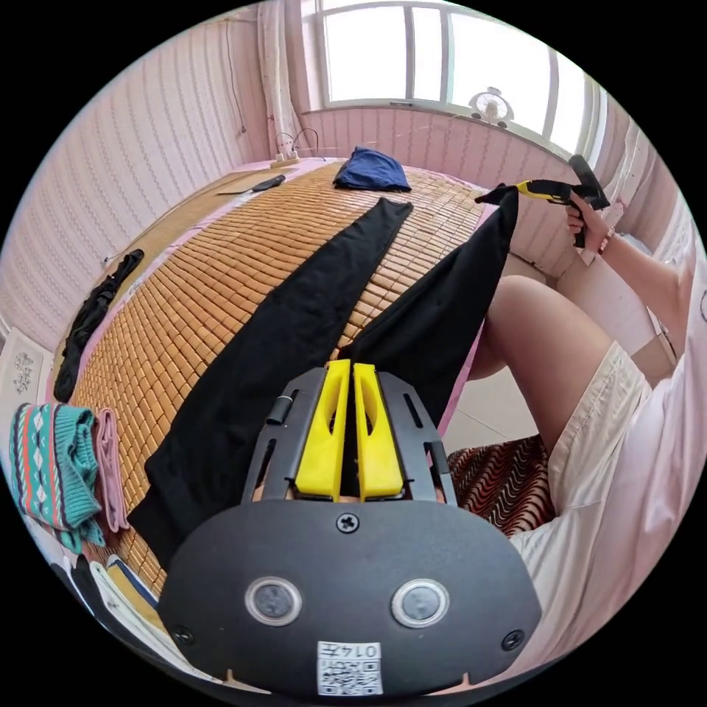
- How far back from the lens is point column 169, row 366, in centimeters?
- 32.1 cm, roughly.
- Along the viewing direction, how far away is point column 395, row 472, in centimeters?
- Roughly 6.4 cm from the viewpoint.
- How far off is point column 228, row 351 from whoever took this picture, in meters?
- 0.313 m, roughly.
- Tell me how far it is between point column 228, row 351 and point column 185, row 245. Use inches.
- Best guess: 25.2 in.
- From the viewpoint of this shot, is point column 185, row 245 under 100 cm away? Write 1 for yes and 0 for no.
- 1
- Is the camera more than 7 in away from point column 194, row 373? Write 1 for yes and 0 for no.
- 1
